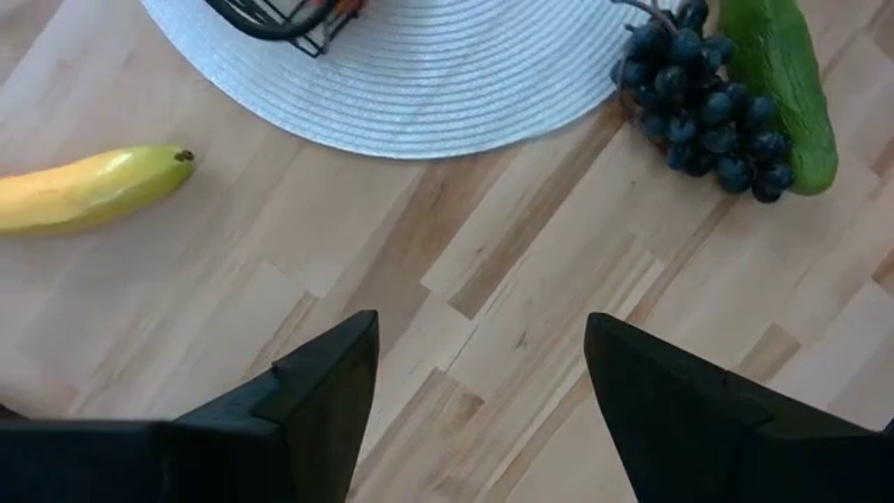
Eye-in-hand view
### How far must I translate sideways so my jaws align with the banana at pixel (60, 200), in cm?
left 22.4 cm

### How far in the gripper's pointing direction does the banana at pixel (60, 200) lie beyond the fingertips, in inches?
approx. 5.6 in

